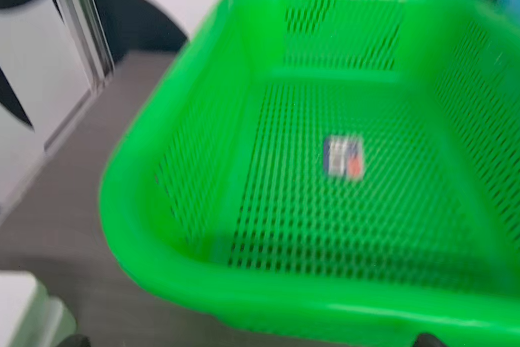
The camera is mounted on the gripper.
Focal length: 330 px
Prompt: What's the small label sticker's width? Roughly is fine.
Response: 4 centimetres.

